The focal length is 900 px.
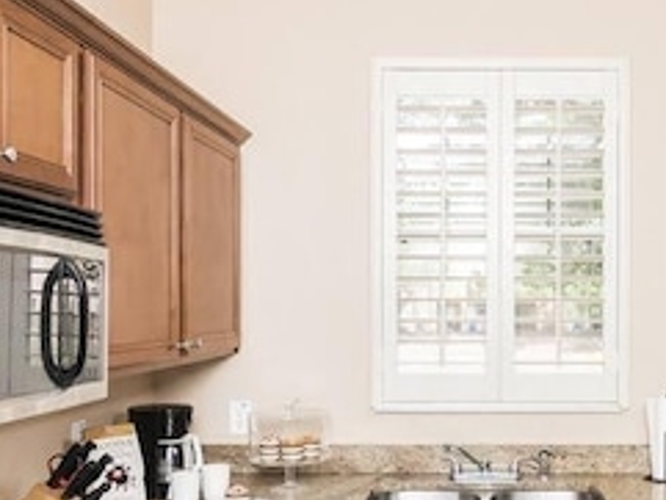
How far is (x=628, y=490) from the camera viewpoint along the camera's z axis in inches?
109

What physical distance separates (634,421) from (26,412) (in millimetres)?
2126

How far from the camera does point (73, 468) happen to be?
2199mm

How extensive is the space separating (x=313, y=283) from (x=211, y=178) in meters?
0.54

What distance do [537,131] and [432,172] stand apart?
401 millimetres

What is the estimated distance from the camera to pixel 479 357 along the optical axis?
3.14 metres

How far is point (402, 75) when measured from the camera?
3.29m

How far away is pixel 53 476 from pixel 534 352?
65.0 inches

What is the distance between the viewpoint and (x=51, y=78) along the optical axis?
2051 millimetres

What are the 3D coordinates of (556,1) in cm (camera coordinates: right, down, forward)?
(80, -87, 321)

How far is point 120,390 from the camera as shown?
3.13 metres

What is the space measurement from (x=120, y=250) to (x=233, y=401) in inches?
43.3

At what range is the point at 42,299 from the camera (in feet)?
5.55

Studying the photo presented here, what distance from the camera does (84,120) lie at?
7.19 ft

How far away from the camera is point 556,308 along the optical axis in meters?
3.11

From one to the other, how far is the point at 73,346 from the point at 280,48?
184 centimetres

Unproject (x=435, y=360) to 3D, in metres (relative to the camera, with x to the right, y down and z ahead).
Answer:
(0.37, 0.40, 3.17)

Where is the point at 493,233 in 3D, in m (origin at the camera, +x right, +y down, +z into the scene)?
(0.57, -0.06, 3.17)
